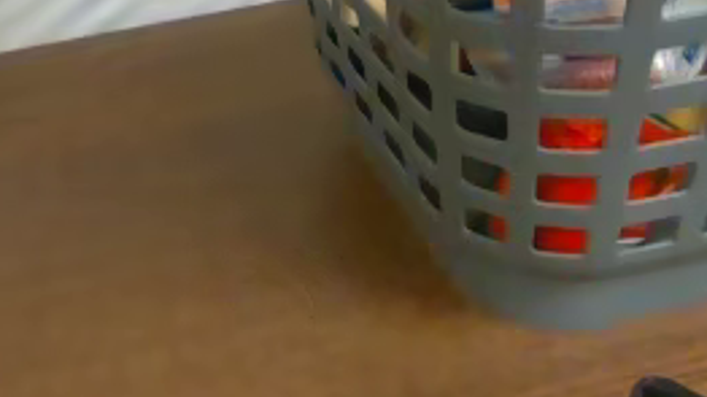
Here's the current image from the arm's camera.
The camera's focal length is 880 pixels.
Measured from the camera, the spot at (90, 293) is 0.376 metres away.
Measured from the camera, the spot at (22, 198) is 0.435 metres away.
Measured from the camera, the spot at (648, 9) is 0.258 metres away.
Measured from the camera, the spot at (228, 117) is 0.496 metres away.
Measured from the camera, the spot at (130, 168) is 0.456 metres away.
